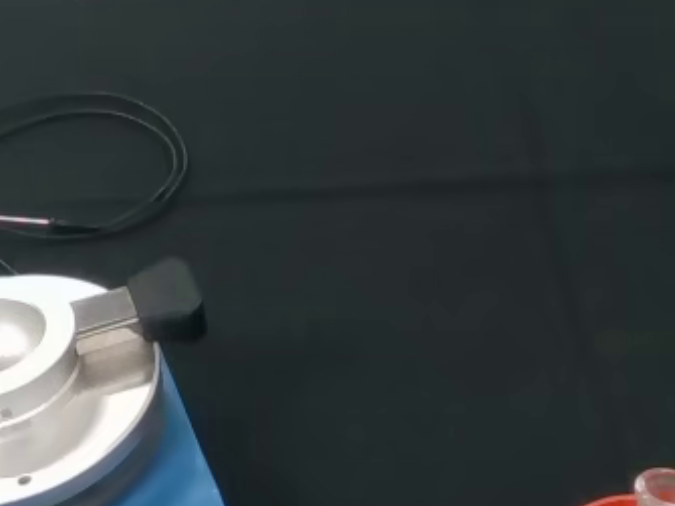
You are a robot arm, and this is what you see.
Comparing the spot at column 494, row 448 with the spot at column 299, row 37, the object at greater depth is the spot at column 299, row 37.
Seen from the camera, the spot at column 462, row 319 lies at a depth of 70.7 cm.
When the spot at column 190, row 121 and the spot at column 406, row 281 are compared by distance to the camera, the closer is the spot at column 406, row 281.
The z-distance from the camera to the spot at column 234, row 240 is 76.4 cm.
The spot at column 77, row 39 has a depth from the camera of 95.0 cm.
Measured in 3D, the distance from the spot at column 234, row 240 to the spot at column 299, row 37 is 24.3 cm.
